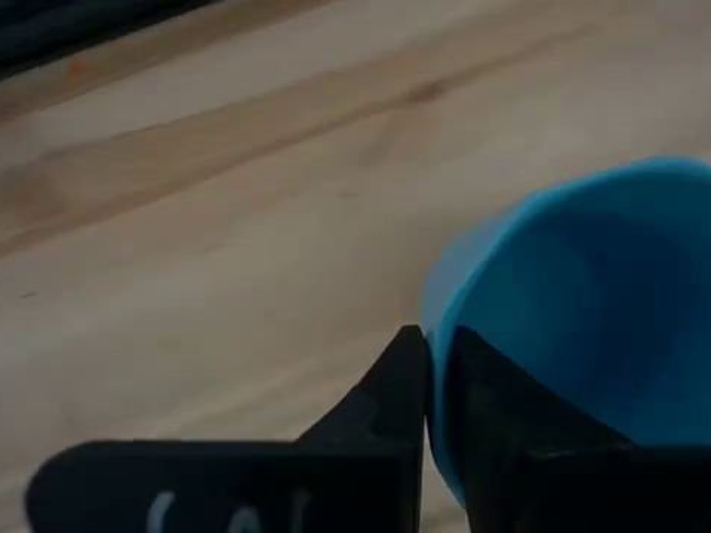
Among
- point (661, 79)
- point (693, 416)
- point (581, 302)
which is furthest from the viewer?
point (661, 79)

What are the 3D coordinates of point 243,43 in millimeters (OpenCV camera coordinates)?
(-46, -93, 204)

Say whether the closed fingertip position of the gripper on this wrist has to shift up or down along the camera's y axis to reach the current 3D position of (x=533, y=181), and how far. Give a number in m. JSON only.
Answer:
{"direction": "up", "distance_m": 0.057}

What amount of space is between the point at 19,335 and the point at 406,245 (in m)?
0.17

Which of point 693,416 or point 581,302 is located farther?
point 581,302

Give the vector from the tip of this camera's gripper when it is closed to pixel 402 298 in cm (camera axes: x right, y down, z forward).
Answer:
(0.1, -0.6, 9.9)

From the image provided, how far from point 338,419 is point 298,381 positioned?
0.15 m

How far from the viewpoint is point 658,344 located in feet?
0.45

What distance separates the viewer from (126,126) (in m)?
0.21

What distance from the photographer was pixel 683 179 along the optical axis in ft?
0.33

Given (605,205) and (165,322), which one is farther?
(165,322)

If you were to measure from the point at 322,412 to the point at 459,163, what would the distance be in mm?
123

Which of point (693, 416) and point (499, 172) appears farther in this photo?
point (499, 172)

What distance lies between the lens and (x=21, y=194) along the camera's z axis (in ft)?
0.69

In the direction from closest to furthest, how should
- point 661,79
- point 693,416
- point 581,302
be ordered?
1. point 693,416
2. point 581,302
3. point 661,79

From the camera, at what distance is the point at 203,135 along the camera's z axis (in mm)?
207

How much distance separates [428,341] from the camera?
9.6 centimetres

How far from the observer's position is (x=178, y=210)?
0.685ft

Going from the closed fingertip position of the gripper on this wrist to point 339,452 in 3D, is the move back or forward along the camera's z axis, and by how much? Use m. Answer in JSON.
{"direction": "back", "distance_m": 0.073}

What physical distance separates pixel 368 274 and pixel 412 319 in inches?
1.07

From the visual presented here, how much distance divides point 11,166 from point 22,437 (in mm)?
115

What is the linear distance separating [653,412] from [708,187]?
6.9 centimetres

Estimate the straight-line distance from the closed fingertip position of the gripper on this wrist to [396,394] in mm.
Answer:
38

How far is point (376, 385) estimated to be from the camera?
0.248 feet

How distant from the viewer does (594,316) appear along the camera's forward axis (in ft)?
0.50

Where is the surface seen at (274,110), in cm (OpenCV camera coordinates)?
(-3.3, -6.6, 20.5)

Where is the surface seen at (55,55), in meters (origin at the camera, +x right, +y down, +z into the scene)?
(-0.122, -0.086, 0.207)
